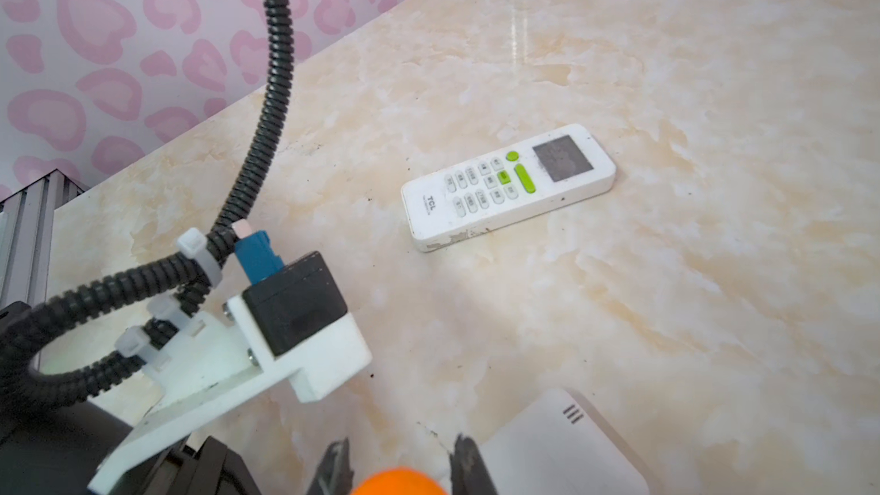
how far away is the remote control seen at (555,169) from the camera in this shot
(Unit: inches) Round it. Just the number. 10
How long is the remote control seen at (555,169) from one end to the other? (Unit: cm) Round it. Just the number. 14
